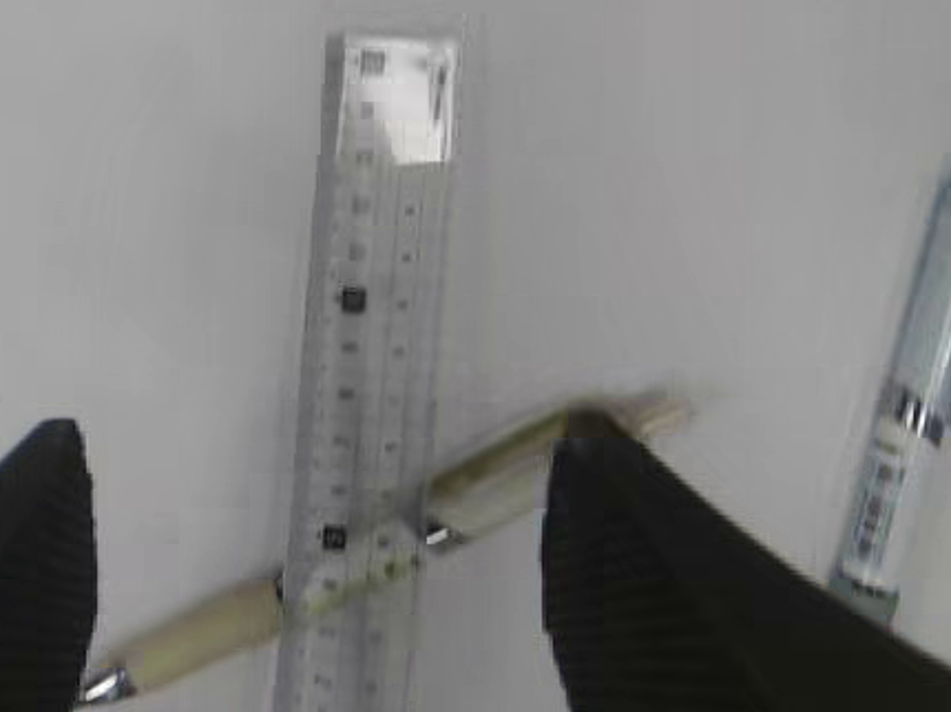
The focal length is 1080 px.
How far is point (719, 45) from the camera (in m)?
0.229
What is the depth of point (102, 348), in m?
0.245
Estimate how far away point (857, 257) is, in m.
0.231
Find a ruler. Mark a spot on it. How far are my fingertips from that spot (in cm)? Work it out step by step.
Where the fingertips would meet: pixel (314, 446), depth ~ 12.1 cm
Ruler: pixel (388, 111), depth ~ 23.4 cm
Ahead = object depth - fingertip depth = 23.4 - 12.1 = 11.3 cm
Right of the fingertips ~ 1.5 cm
Down from the fingertips ~ -4.9 cm
Straight-line distance = sqrt(ahead**2 + right**2 + down**2) = sqrt(11.3**2 + 1.5**2 + (-4.9)**2) = 12.4 cm
